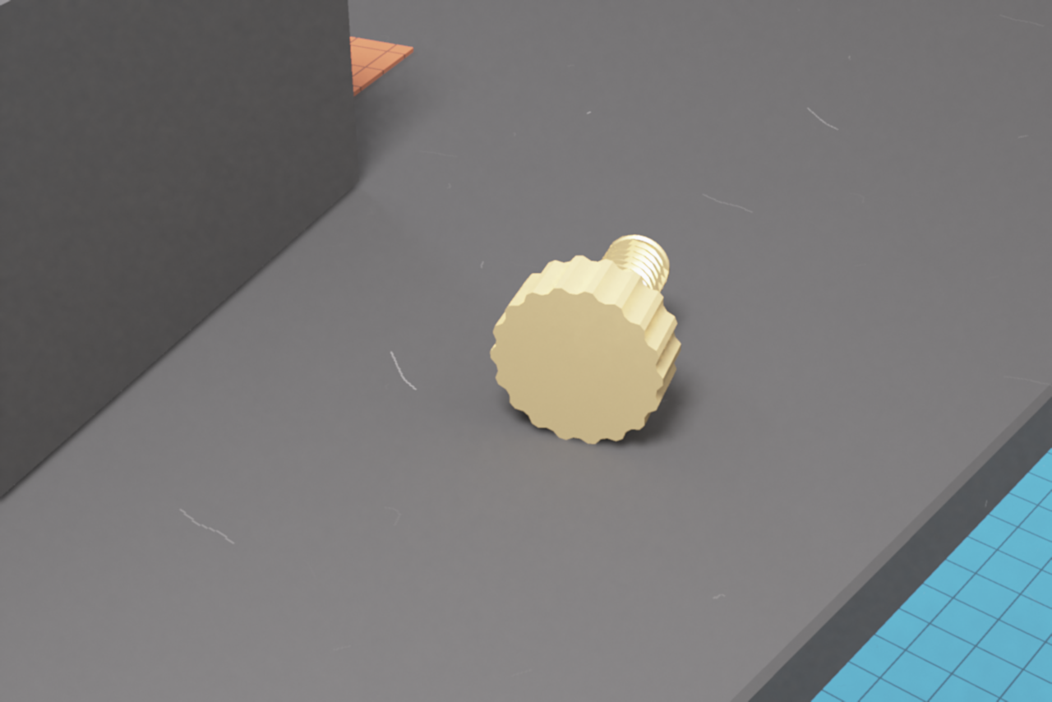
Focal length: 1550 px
Measure the straight-line distance from the spot at pixel (235,276) to the bolt located at (590,343). I need it in meters. No need to be exact. Leave out the unit.
Answer: 0.14
Does the spot at pixel (574,318) sit beyond the 0.3 m mark from the camera?
Answer: Yep
How far is the spot at pixel (37,608) to the spot at pixel (185,269)? I need it in meters. No need to be exact. Leave out the unit.
Answer: 0.13
